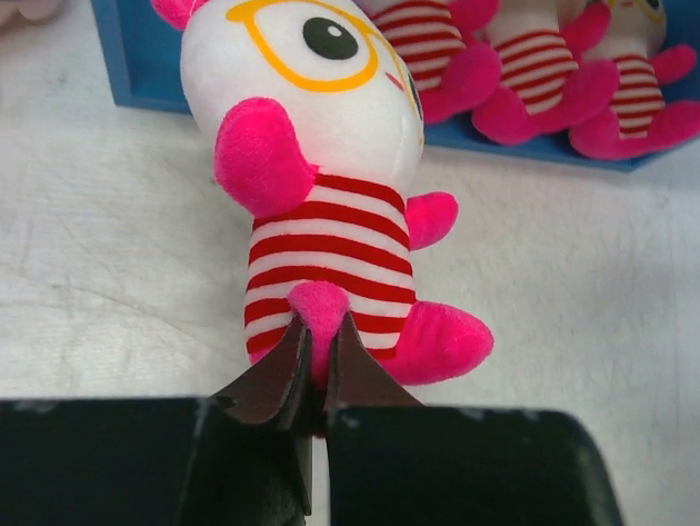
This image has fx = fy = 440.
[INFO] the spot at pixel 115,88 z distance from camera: 29 cm
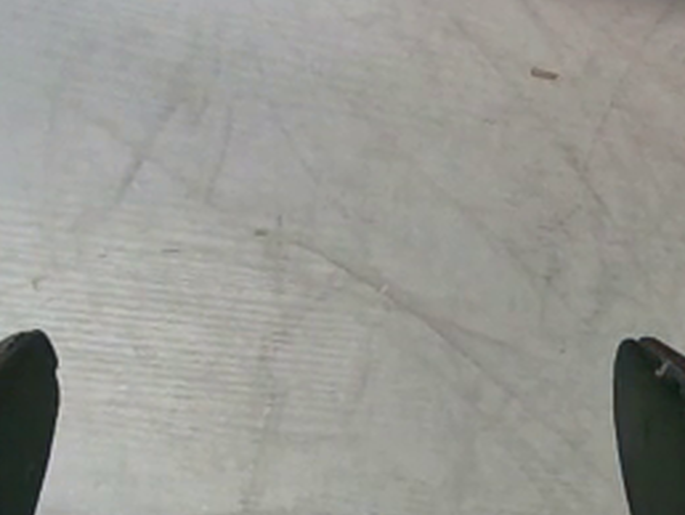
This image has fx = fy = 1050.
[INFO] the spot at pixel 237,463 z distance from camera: 34 cm
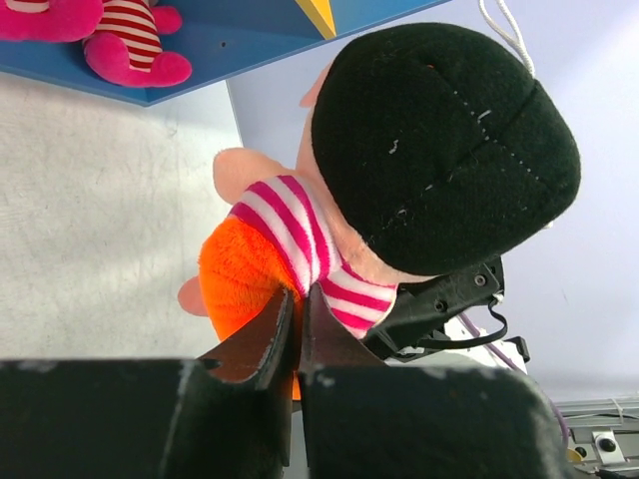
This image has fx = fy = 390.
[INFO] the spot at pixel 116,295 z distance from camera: 43 cm
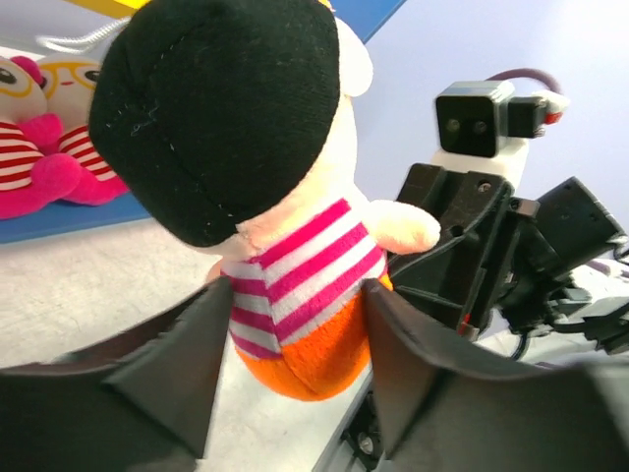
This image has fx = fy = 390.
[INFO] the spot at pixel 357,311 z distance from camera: 14 cm
